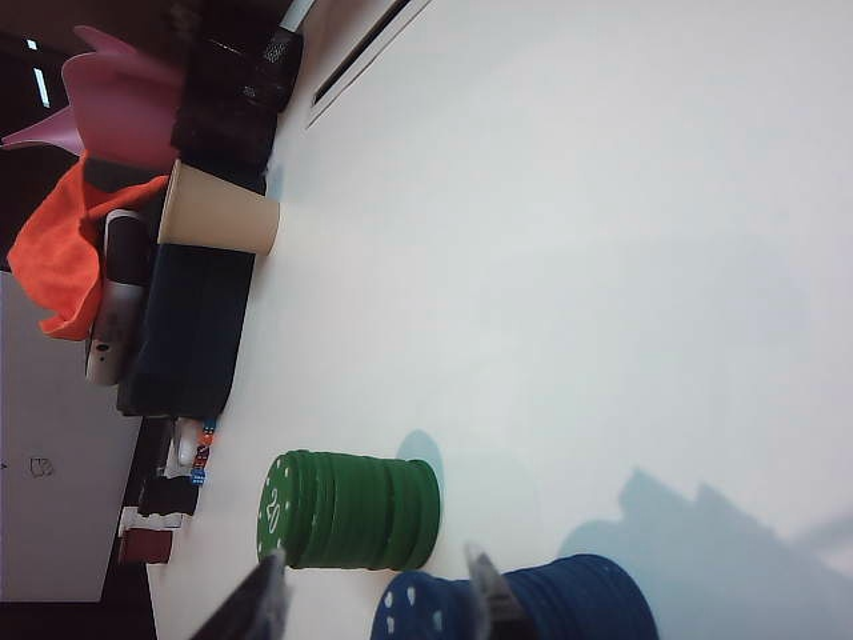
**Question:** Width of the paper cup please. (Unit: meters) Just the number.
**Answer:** 0.059

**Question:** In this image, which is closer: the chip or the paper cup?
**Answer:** chip

